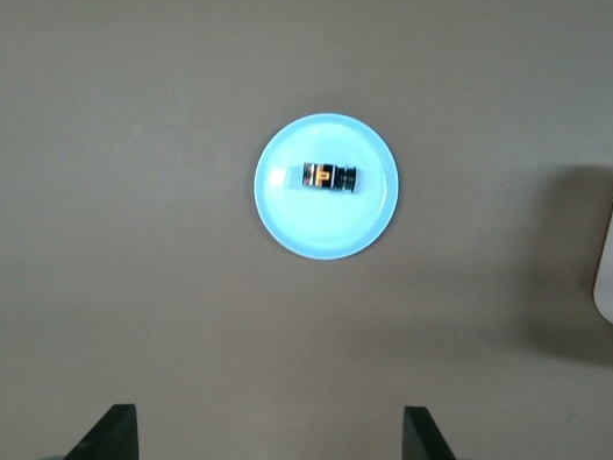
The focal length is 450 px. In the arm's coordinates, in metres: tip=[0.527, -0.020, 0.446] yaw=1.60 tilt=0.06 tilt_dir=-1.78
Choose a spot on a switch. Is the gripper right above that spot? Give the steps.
Switch: at (328, 175)
Where the gripper would land: (310, 281)
Gap right in the image ~ 0.025 m
Gap up in the image ~ 0.136 m
Image right, in the arm's axes = (cos(yaw), sin(yaw)) = (cos(1.60), sin(1.60)) = (-0.029, 1.000)
Image up, in the arm's axes = (-sin(yaw), cos(yaw)) = (-1.000, -0.029)
Move = gap right * image right + gap up * image up = 0.025 * (-0.029, 1.000) + 0.136 * (-1.000, -0.029) = (-0.137, 0.021) m
Goal = tip + move = (0.527, -0.020) + (-0.137, 0.021) = (0.390, 0.001) m
Length of the move = sqrt((-0.137)**2 + 0.021**2) = 0.139 m
Lined up (within 0.02 m)? 0.139 >= 0.02, so no
